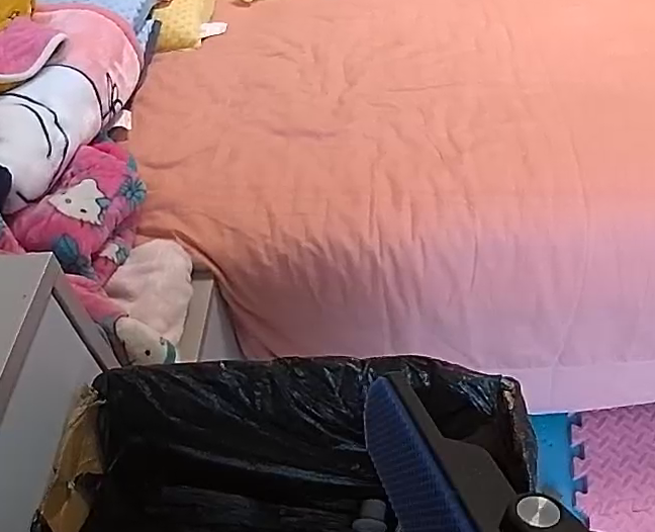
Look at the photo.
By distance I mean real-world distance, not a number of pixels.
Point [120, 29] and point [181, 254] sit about 45.1 cm from each other.
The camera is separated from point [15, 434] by 35.2 cm.
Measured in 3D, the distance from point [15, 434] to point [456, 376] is 28.7 cm.
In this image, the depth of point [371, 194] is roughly 84.3 cm.
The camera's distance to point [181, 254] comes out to 79.7 cm.
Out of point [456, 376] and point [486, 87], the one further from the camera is point [486, 87].
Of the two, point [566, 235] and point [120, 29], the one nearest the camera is point [566, 235].
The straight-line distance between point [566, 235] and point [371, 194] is 27.4 cm.
